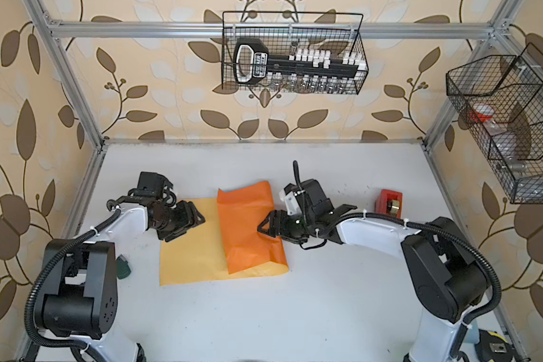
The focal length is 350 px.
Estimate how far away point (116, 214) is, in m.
0.60
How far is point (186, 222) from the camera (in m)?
0.83
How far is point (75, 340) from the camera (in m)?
0.51
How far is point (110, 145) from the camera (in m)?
1.23
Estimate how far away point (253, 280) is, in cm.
91.5
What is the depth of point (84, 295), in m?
0.47
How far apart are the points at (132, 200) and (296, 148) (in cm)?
68.1
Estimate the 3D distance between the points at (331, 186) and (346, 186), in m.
0.05
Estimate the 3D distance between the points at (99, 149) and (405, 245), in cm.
106.5
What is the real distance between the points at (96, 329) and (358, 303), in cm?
64.6
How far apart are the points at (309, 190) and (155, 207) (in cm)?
33.1
